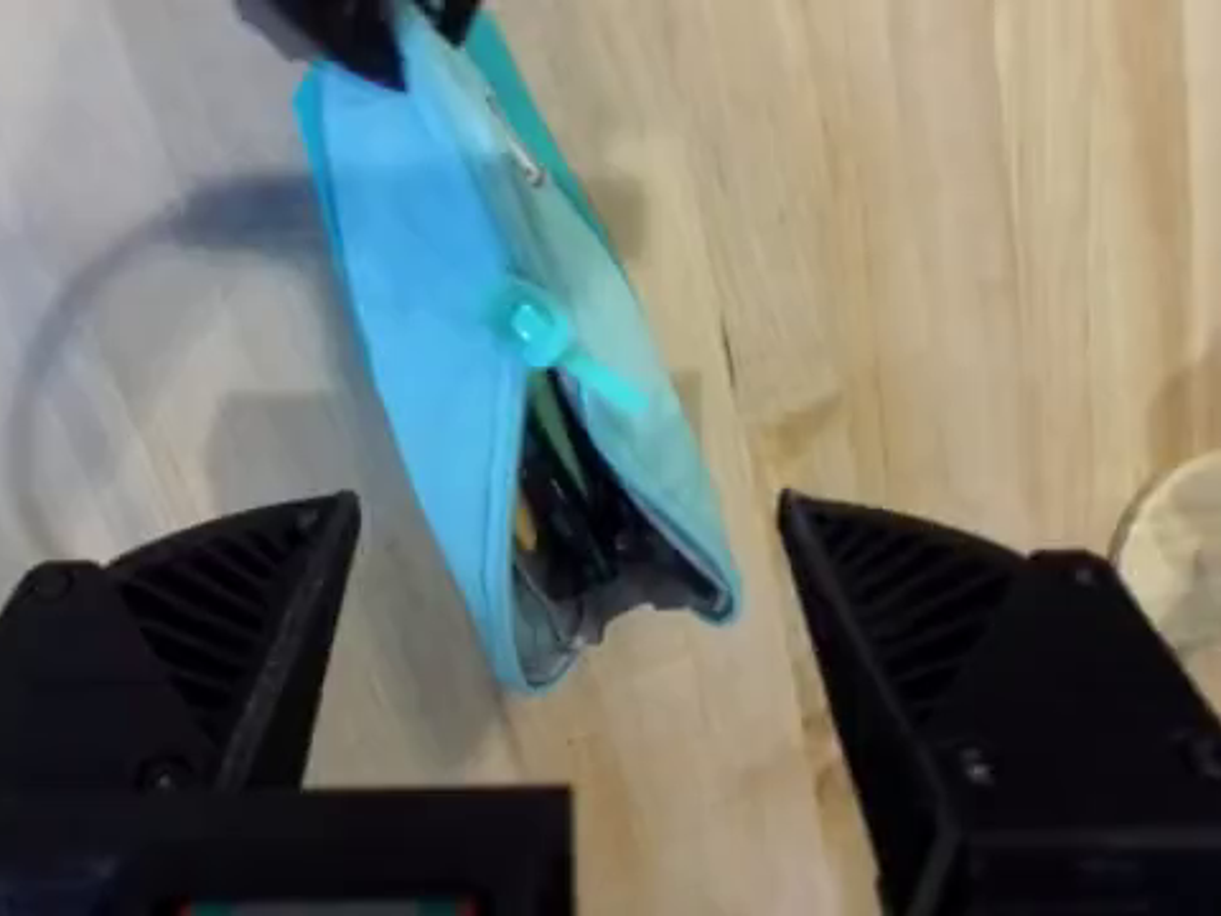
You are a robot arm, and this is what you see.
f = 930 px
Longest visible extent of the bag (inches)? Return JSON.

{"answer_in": 7.7}

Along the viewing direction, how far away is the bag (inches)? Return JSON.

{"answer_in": 13.2}

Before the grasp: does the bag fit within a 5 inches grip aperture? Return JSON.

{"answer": true}

